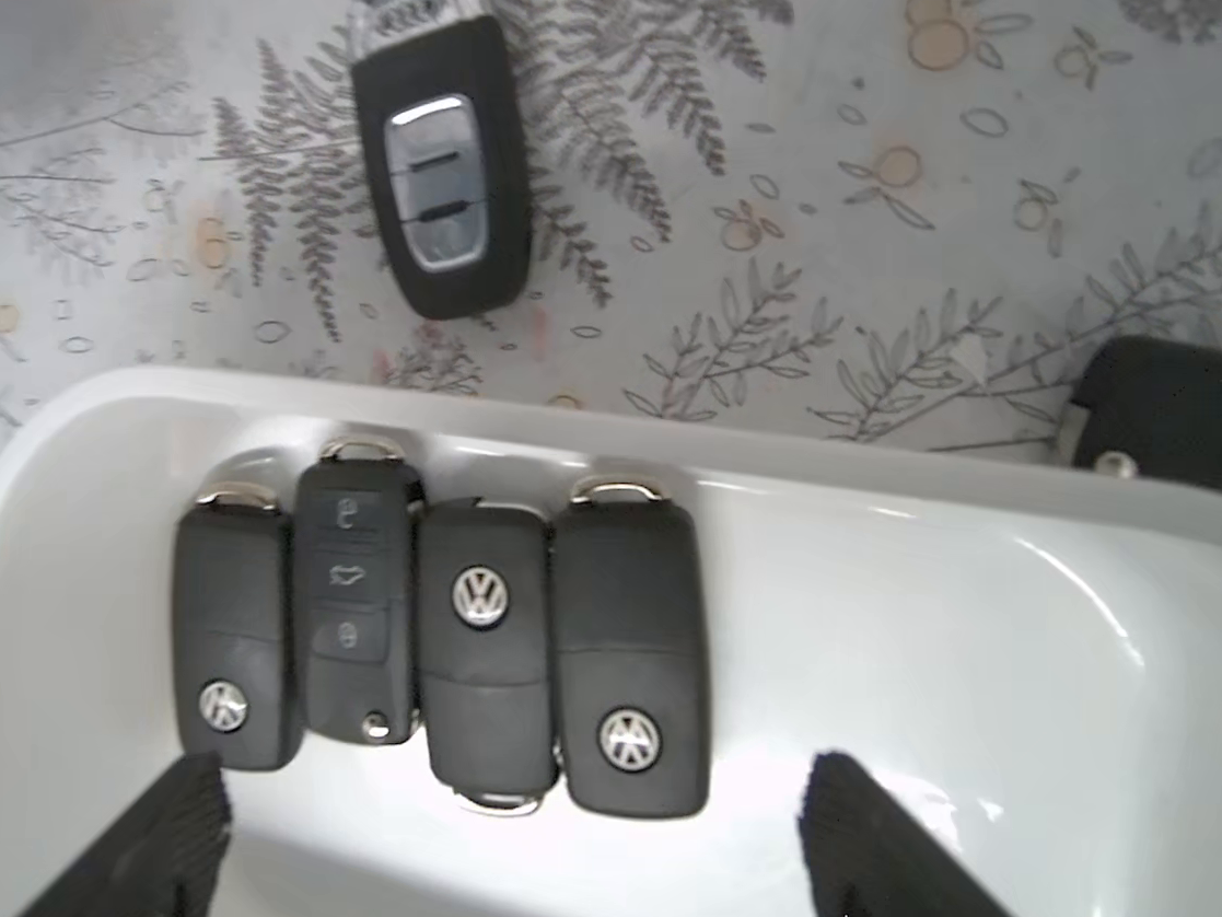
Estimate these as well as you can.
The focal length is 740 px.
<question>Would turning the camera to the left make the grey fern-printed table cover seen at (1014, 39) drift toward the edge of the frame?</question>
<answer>yes</answer>
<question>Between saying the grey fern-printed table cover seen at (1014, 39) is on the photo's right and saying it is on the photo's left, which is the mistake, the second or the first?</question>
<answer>the second</answer>
